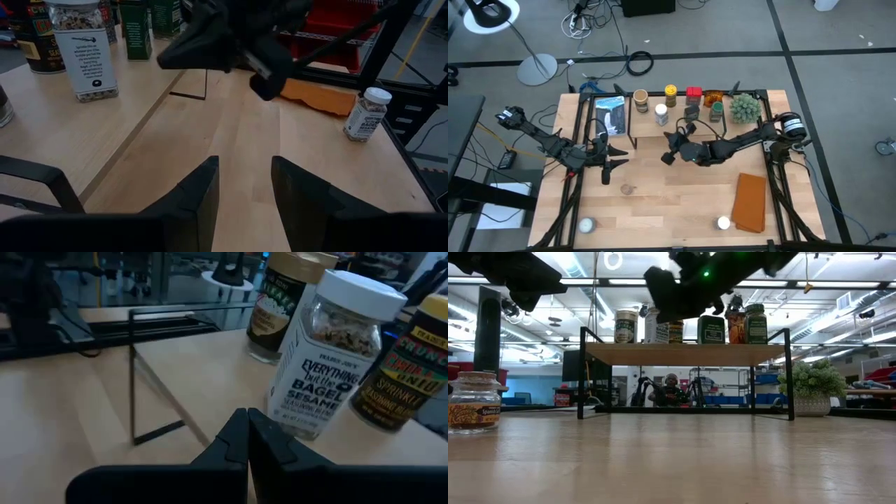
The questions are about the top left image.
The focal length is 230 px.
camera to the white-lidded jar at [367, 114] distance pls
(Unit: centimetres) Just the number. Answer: 44.1
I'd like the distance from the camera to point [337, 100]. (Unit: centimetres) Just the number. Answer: 60.6
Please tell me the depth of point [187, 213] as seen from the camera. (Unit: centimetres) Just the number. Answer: 5.7
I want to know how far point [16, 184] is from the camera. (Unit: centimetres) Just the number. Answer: 15.8
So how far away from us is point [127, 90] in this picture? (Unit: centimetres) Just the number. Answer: 27.4
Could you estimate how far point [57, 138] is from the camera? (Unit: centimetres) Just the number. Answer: 19.8
